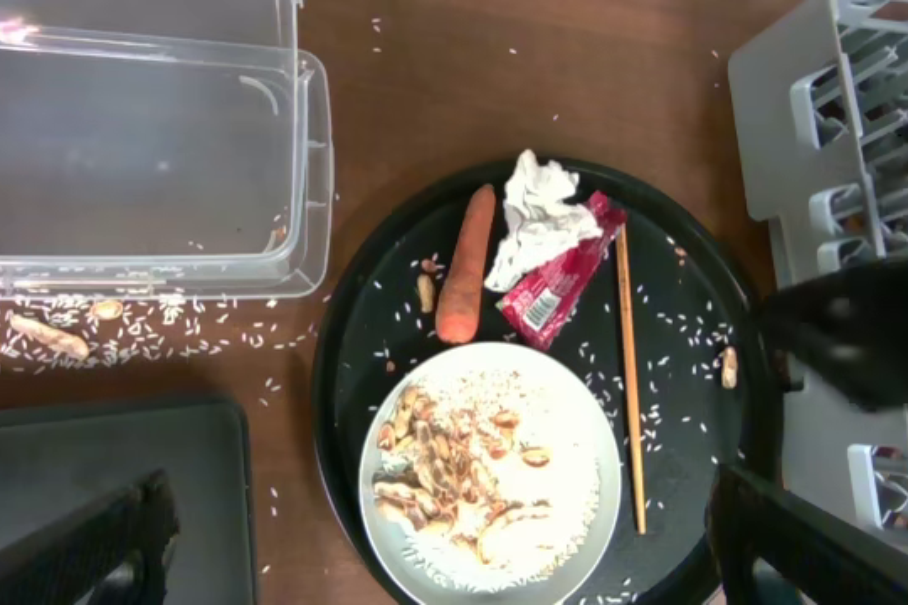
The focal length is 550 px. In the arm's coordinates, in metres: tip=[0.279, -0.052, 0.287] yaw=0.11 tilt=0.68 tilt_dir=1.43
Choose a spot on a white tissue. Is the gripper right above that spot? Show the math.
White tissue: at (549, 224)
Going straight down, the gripper lands at: (357, 434)
Error right in the picture: about 0.134 m
Error up in the picture: about 0.154 m
Picture right, in the arm's axes = (cos(yaw), sin(yaw)) = (cos(0.11), sin(0.11)) = (0.994, 0.110)
Picture up, in the arm's axes = (-sin(yaw), cos(yaw)) = (-0.110, 0.994)
Move = error right * picture right + error up * picture up = 0.134 * (0.994, 0.110) + 0.154 * (-0.110, 0.994) = (0.116, 0.168) m
Goal = tip + move = (0.279, -0.052) + (0.116, 0.168) = (0.395, 0.116) m
Distance to move = sqrt(0.116^2 + 0.168^2) = 0.204 m
Lined up (within 0.02 m)? 0.204 >= 0.02, so no
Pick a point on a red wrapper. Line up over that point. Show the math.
Red wrapper: at (537, 305)
Going straight down, the gripper lands at: (357, 434)
Error right in the picture: about 0.130 m
Error up in the picture: about 0.096 m
Picture right, in the arm's axes = (cos(yaw), sin(yaw)) = (cos(0.11), sin(0.11)) = (0.994, 0.110)
Picture up, in the arm's axes = (-sin(yaw), cos(yaw)) = (-0.110, 0.994)
Move = error right * picture right + error up * picture up = 0.130 * (0.994, 0.110) + 0.096 * (-0.110, 0.994) = (0.119, 0.110) m
Goal = tip + move = (0.279, -0.052) + (0.119, 0.110) = (0.398, 0.058) m
Distance to move = sqrt(0.119^2 + 0.110^2) = 0.162 m
Lined up already (within 0.02 m)? 0.162 >= 0.02, so no
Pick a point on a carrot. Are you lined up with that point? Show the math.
Carrot: at (463, 291)
Going straight down, the gripper lands at: (357, 434)
Error right in the picture: about 0.068 m
Error up in the picture: about 0.099 m
Picture right, in the arm's axes = (cos(yaw), sin(yaw)) = (cos(0.11), sin(0.11)) = (0.994, 0.110)
Picture up, in the arm's axes = (-sin(yaw), cos(yaw)) = (-0.110, 0.994)
Move = error right * picture right + error up * picture up = 0.068 * (0.994, 0.110) + 0.099 * (-0.110, 0.994) = (0.057, 0.106) m
Goal = tip + move = (0.279, -0.052) + (0.057, 0.106) = (0.336, 0.054) m
Distance to move = sqrt(0.057^2 + 0.106^2) = 0.120 m
Lined up (within 0.02 m)? 0.120 >= 0.02, so no
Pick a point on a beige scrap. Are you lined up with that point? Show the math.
Beige scrap: at (66, 343)
Going straight down, the gripper lands at: (357, 434)
Error right in the picture: about -0.191 m
Error up in the picture: about 0.056 m
Picture right, in the arm's axes = (cos(yaw), sin(yaw)) = (cos(0.11), sin(0.11)) = (0.994, 0.110)
Picture up, in the arm's axes = (-sin(yaw), cos(yaw)) = (-0.110, 0.994)
Move = error right * picture right + error up * picture up = -0.191 * (0.994, 0.110) + 0.056 * (-0.110, 0.994) = (-0.196, 0.035) m
Goal = tip + move = (0.279, -0.052) + (-0.196, 0.035) = (0.083, -0.017) m
Distance to move = sqrt((-0.196)^2 + 0.035^2) = 0.199 m
Lined up (within 0.02 m)? 0.199 >= 0.02, so no
